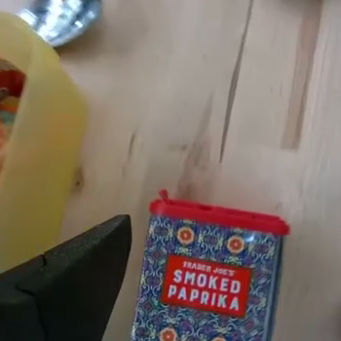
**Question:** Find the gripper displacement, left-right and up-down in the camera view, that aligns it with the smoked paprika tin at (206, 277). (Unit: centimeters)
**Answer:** left by 1.2, down by 3.5

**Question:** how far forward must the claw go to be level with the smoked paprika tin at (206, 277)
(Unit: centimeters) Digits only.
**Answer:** 1.7

